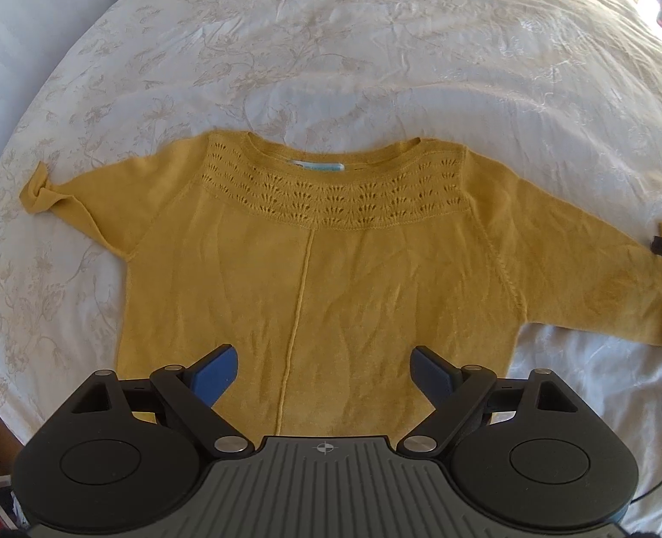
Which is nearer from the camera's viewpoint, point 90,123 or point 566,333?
point 566,333

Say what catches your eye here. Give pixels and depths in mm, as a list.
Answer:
- embroidered white bedspread [328,75]: 395 mm
- sweater [328,264]: 298 mm

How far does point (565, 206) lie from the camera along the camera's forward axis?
0.285 m

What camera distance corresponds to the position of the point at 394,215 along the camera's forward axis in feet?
0.996

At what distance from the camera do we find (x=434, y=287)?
0.281 meters

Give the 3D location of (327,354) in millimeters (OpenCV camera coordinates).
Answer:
(-3, 76, 276)

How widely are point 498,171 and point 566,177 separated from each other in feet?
0.430

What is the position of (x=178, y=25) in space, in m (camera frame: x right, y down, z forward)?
(-0.332, -0.542, 0.486)

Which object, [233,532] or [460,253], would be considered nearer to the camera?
[233,532]

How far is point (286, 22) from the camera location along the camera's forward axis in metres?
0.445

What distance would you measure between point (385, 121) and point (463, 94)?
0.448 feet

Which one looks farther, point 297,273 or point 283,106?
point 283,106

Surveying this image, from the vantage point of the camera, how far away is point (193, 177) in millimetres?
342

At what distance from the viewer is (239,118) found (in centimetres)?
39.0

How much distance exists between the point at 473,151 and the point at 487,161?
0.071ft

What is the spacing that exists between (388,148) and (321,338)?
0.687ft

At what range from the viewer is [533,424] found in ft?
0.197

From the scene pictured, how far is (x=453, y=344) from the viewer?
0.866 ft
